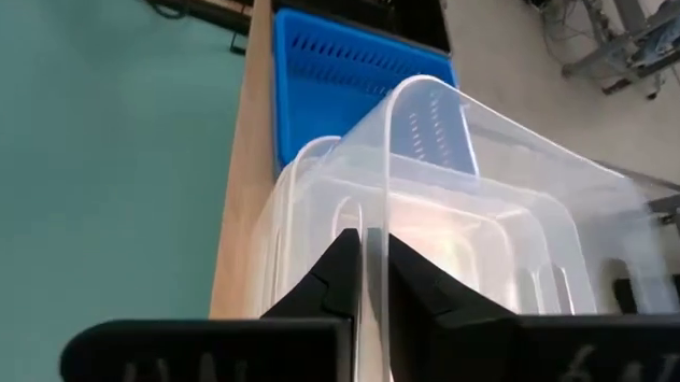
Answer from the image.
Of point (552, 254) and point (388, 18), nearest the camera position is point (552, 254).
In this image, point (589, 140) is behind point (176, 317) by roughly 2210 mm.
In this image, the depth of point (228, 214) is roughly 234 mm.
